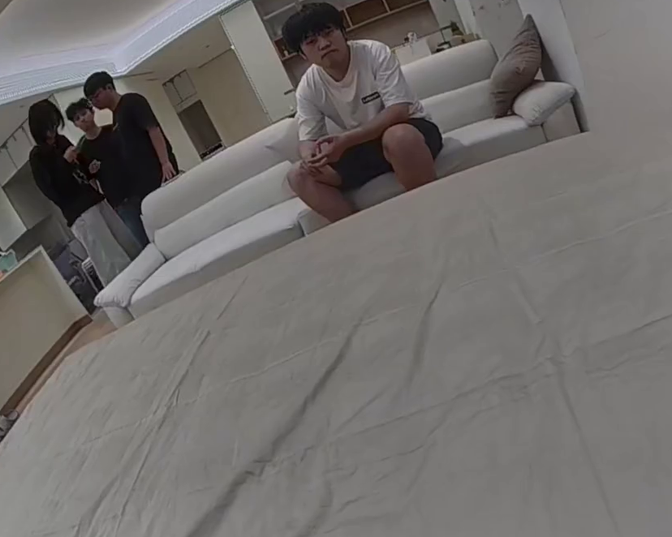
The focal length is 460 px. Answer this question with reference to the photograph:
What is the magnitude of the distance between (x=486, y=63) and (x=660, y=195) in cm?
198.1

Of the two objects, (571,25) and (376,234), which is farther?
(571,25)

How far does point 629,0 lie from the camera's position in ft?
4.58

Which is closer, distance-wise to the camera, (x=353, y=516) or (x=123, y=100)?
(x=353, y=516)

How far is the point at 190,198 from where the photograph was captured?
2855mm

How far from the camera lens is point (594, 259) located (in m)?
0.52

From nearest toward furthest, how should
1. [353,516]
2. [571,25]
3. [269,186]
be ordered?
[353,516], [571,25], [269,186]

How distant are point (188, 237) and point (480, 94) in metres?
1.89

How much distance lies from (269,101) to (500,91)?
453.4cm

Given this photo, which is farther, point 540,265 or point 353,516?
point 540,265

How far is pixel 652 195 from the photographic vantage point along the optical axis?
1.934ft

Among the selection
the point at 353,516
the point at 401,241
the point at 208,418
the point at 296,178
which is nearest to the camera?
the point at 353,516

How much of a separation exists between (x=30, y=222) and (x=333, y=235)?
5.94m

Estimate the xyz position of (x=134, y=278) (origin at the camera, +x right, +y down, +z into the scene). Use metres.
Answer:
(-1.220, 0.019, 2.675)

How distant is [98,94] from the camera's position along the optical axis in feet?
9.18

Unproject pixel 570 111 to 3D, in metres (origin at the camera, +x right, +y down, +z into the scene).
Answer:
(0.946, -0.710, 1.742)

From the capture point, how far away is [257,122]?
7224mm

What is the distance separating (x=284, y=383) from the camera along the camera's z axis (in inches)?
23.61

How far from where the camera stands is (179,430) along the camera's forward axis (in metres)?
0.63

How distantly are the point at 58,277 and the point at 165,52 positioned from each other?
11.284 ft

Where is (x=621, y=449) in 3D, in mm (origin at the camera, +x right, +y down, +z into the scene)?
(217, 133, 286)

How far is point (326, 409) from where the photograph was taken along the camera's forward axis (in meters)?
0.51

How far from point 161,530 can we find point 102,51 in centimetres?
637.0
